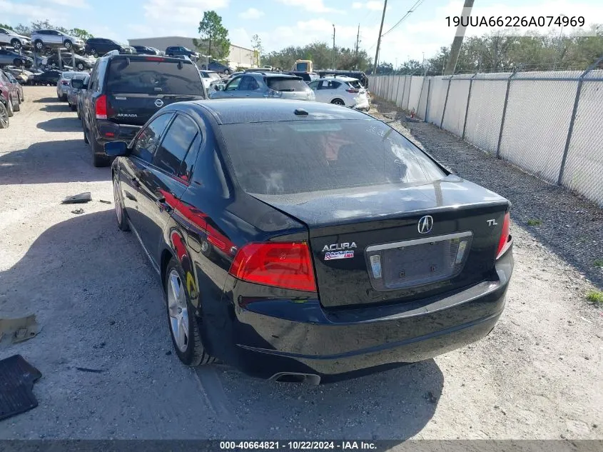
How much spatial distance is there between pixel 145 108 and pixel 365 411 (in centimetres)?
704

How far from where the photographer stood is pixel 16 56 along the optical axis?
3462 cm

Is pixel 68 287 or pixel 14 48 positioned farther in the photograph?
pixel 14 48

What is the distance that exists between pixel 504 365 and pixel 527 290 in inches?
56.8

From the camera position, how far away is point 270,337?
94.0 inches

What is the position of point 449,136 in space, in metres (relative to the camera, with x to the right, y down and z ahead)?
(4.92, -2.97, 16.00)

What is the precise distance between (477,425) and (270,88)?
13.1 metres

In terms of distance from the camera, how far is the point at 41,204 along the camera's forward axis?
22.4ft

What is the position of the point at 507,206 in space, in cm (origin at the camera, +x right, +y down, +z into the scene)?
(122, -12, 285)

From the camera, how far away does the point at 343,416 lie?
9.24 ft

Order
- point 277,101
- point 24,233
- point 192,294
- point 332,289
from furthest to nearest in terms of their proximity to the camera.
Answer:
1. point 24,233
2. point 277,101
3. point 192,294
4. point 332,289

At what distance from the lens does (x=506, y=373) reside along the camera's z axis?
127 inches

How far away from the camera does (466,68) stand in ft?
116

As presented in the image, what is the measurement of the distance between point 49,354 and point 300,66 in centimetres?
4434

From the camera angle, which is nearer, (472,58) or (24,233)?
(24,233)

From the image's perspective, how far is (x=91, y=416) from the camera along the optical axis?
2738mm

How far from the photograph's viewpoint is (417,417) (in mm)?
2820

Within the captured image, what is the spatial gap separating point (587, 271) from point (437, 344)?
319 centimetres

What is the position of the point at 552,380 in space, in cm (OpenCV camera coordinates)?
(166, 102, 318)

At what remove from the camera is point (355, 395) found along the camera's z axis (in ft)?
9.85

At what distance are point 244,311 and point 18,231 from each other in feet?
14.8

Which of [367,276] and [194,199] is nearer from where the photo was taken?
[367,276]

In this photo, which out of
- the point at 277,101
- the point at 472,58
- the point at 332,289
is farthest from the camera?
the point at 472,58
